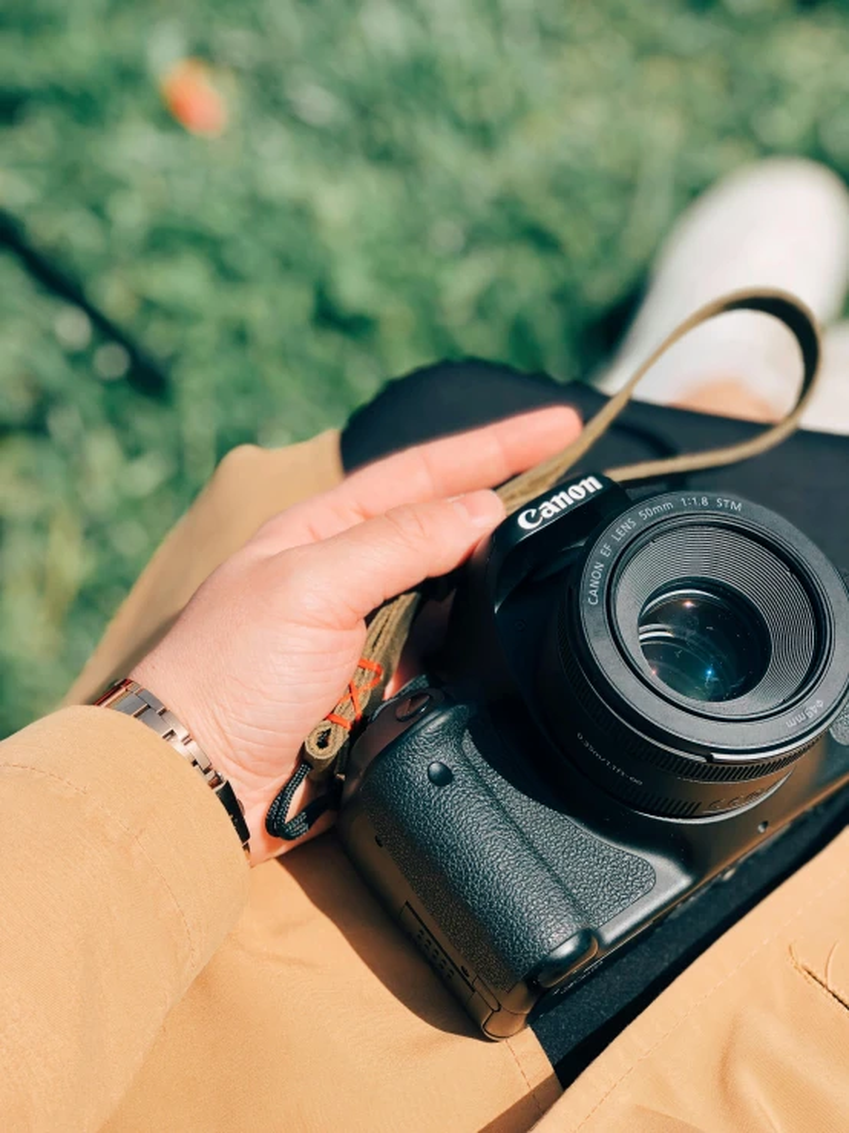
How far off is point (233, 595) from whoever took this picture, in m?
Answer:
0.417 metres or so.
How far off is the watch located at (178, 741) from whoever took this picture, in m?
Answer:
0.400 metres or so.
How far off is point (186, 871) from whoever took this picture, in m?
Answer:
0.373 metres or so.
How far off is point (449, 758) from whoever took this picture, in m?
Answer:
0.385 metres or so.
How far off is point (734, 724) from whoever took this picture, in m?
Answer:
0.362 metres or so.
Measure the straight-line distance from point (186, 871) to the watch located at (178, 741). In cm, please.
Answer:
It comes to 3.9 centimetres.
